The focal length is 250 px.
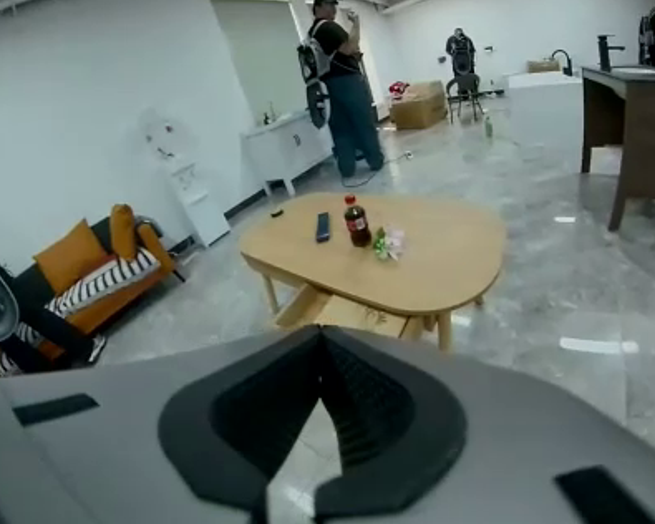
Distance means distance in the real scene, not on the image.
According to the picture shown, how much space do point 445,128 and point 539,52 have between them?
3.12 meters

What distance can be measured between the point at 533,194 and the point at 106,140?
333.4cm

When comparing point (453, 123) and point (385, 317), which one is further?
point (453, 123)

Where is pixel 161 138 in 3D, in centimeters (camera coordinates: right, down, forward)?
(-140.9, -97.7, 170.3)

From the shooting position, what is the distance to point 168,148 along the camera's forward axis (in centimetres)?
176.4

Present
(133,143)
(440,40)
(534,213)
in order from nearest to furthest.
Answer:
(534,213), (133,143), (440,40)

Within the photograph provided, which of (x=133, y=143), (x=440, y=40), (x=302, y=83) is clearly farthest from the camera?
(x=440, y=40)

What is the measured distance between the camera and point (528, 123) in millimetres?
1788

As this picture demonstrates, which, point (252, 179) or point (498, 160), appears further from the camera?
point (252, 179)

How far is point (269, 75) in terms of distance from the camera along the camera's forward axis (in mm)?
2625

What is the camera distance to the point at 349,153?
2405mm

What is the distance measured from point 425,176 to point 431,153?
2.134 ft

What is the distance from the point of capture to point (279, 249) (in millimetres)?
895

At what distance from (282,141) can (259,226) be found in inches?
65.67

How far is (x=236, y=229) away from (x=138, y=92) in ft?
5.32

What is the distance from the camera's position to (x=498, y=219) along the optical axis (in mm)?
634

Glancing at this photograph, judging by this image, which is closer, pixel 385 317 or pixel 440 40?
pixel 385 317

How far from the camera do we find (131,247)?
4.798ft

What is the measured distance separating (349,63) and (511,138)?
193.1 cm

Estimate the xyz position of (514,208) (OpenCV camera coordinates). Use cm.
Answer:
(117.3, -28.8, 133.1)

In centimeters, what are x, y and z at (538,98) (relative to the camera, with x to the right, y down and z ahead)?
(197.7, -139.3, 158.0)

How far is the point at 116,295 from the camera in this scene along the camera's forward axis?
1.42 meters

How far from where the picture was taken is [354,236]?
2.384 ft
